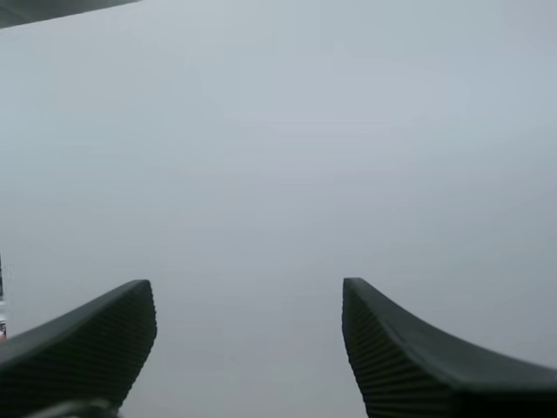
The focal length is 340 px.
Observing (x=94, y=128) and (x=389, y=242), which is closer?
(x=389, y=242)

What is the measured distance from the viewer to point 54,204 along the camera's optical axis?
1.713ft

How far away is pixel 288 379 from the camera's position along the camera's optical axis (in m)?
0.424

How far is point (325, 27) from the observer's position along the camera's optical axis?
43.7 cm

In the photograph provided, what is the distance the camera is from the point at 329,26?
1.430 feet

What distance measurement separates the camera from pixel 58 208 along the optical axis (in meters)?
0.520

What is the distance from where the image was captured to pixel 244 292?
44.3 centimetres

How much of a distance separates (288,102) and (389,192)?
0.570 ft

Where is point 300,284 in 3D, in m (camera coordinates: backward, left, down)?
(-0.427, -0.020, 0.096)

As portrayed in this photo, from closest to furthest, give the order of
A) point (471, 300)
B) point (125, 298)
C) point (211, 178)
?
1. point (125, 298)
2. point (471, 300)
3. point (211, 178)

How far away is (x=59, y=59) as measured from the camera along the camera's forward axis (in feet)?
1.745

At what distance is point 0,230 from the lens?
544 millimetres

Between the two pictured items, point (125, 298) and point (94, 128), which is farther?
point (94, 128)

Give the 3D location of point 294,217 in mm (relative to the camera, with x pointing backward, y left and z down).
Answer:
(-434, -13, 12)

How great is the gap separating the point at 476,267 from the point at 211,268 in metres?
0.323

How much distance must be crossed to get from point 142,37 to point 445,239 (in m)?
0.503

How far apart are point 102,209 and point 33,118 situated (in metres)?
0.200

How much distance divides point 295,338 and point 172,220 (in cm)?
22.9

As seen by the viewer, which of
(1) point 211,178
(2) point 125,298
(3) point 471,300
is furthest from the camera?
(1) point 211,178

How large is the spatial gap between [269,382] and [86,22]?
598mm

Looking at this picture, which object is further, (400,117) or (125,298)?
(400,117)

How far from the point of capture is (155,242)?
47.9 cm

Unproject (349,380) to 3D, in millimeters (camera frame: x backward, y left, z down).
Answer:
(-408, -78, 210)
